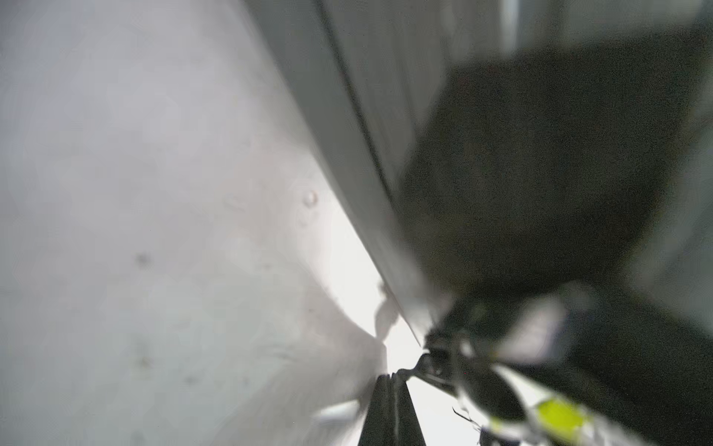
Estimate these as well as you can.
Q: How far away from the viewer does pixel [386, 422] sit?
A: approx. 0.066 metres
Q: Check whether the distance from the camera to pixel [334, 416] exceeds 0.05 metres. Reply YES or NO.
A: YES
Q: Hey, which is nearer the camera, pixel [396, 328] or pixel [585, 421]?
A: pixel [585, 421]
